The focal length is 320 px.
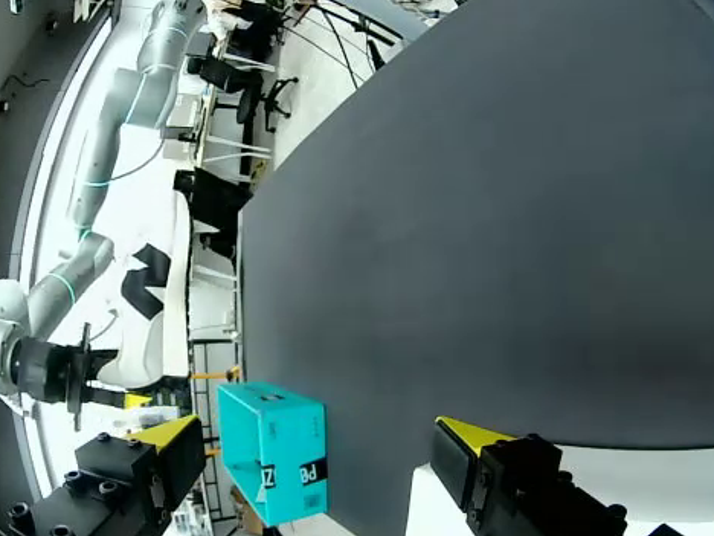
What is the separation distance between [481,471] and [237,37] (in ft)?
18.04

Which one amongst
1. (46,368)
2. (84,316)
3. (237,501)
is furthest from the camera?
(237,501)

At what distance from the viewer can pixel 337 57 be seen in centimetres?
229.4

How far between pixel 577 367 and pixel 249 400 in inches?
26.17

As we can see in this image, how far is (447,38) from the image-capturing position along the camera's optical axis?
1.467ft

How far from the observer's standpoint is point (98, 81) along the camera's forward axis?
269.1cm

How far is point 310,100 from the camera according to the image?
2.58m

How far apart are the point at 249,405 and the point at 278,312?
31.7cm

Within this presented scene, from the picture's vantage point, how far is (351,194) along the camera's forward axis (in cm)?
64.9

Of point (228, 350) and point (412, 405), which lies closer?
point (412, 405)

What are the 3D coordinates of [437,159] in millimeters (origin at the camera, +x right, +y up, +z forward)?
(127, 170, 474)

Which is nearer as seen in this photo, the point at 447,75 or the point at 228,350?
the point at 447,75

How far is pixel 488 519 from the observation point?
0.07 metres

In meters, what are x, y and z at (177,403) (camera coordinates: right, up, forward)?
(-1.678, -1.266, 2.503)

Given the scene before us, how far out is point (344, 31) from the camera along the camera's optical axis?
2.27 meters

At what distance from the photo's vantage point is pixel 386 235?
0.56 metres

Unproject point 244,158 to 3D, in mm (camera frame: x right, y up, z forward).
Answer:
(-1383, 1431, 3768)

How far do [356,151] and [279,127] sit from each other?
2.84 meters

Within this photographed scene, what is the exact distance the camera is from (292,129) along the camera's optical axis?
283.2cm

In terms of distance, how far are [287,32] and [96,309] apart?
13.295 ft

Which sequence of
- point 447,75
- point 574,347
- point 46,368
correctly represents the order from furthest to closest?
point 447,75 → point 574,347 → point 46,368

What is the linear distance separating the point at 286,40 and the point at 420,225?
4.19 metres
